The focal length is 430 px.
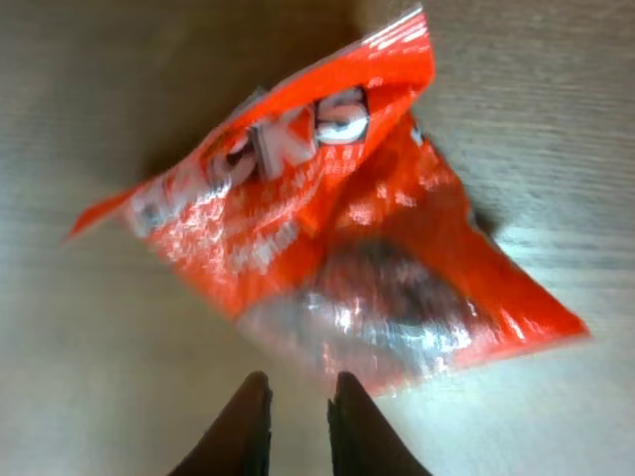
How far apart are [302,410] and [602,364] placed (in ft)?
0.529

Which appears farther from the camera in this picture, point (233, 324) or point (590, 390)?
point (590, 390)

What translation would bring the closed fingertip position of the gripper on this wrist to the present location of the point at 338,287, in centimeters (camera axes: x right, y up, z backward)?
(1.1, 1.7, -5.3)

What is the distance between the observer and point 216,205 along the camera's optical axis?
13.0 centimetres

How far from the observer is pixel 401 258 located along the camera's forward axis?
0.146m

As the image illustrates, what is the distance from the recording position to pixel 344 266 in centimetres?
14.7

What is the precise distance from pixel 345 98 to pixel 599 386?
0.741ft

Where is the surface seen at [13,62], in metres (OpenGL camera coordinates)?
(-0.097, 0.056, -0.132)

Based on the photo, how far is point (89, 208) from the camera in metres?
0.161

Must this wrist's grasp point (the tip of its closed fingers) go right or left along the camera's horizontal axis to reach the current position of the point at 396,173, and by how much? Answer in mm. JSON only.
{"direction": "right", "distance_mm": 30}

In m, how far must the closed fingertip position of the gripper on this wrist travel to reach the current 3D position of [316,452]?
0.190

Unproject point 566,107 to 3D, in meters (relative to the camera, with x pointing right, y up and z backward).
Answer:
(0.088, 0.046, -0.154)

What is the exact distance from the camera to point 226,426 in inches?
2.65

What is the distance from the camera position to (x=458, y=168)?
0.163 metres

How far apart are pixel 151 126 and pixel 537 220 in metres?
0.154

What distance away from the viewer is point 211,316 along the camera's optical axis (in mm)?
195

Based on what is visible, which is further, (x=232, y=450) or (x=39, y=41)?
(x=39, y=41)

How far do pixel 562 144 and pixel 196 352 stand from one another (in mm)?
180

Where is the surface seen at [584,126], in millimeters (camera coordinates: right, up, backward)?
(96, 40, -158)

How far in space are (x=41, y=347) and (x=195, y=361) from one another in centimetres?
7.3

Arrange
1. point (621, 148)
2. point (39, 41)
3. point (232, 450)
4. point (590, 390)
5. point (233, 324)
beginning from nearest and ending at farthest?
1. point (232, 450)
2. point (39, 41)
3. point (621, 148)
4. point (233, 324)
5. point (590, 390)

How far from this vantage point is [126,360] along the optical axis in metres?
0.207

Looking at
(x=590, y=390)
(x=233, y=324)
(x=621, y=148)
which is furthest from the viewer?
(x=590, y=390)

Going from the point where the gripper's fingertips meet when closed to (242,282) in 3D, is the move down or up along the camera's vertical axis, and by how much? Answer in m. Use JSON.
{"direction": "up", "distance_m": 0.020}

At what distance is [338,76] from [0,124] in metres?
0.118

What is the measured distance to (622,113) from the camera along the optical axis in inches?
6.14
